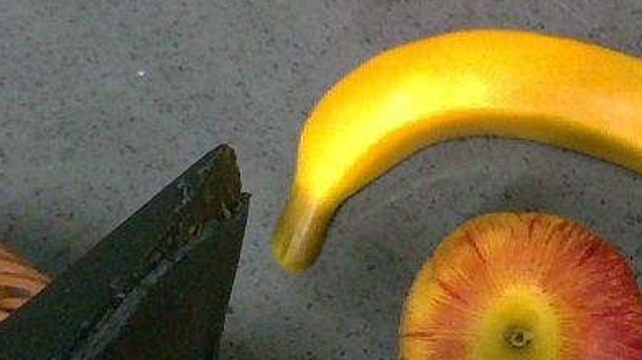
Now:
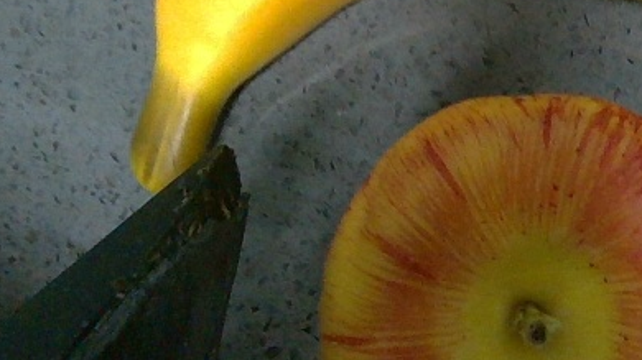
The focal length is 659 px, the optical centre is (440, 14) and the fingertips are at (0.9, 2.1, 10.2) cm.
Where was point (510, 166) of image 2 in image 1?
[510, 247]
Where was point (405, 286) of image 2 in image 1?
[452, 306]
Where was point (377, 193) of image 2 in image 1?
[438, 258]
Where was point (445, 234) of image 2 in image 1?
[473, 280]
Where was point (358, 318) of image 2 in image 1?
[425, 322]
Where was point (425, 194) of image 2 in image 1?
[464, 259]
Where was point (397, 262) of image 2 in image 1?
[448, 293]
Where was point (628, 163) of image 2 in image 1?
[571, 250]
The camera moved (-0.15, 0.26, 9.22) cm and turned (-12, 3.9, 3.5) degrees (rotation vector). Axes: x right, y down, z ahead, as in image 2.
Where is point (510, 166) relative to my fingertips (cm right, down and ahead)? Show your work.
Match in image 1: (510, 247)
Lens distortion: small
Without the rotation = (510, 247) rotated by (12, -3.9, -3.5) degrees = (472, 97)
Parallax in y = 97 - 166 = -69 px
Pixels from centre = 97 - 14 = 83 px
Depth = (focal length * move down - pixels from centre * move ahead) / parallax = (659 * 0.26 - 83 * 9.22) / (-69) = (171.34 - 765.26) / (-69) = -593.92 / (-69) = 8.6 cm
Right of the camera = (x - centre x) * depth / focal length = (510 - 440) * 8.6 / 659 = 0.9 cm
Down from the camera = (y - centre y) * depth / focal length = (166 - 14) * 8.6 / 659 = 2.0 cm
From the fingertips = (right, down, depth) - fingertips = (0.9, 2.0, 8.6) - (0.9, 2.1, 10.2) = (0.0, -0.1, -1.6) cm
Would closing now pinch that exact spot? yes
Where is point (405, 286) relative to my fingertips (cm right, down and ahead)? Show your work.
Match in image 1: (452, 306)
Lens distortion: small
Without the rotation = (452, 306) rotated by (12, -3.9, -3.5) degrees = (420, 153)
Parallax in y = 153 - 286 = -133 px
Pixels from centre = 153 - 14 = 139 px
Depth = (focal length * move down - pixels from centre * move ahead) / parallax = (659 * 0.26 - 139 * 9.22) / (-133) = (171.34 - 1281.58) / (-133) = -1110.24 / (-133) = 8.3 cm
Right of the camera = (x - centre x) * depth / focal length = (405 - 440) * 8.3 / 659 = -0.4 cm
Down from the camera = (y - centre y) * depth / focal length = (286 - 14) * 8.3 / 659 = 3.4 cm
From the fingertips = (right, down, depth) - fingertips = (-0.4, 3.4, 8.3) - (0.9, 2.1, 10.2) = (-1.3, 1.3, -1.9) cm
Would closing now pinch that exact spot? yes
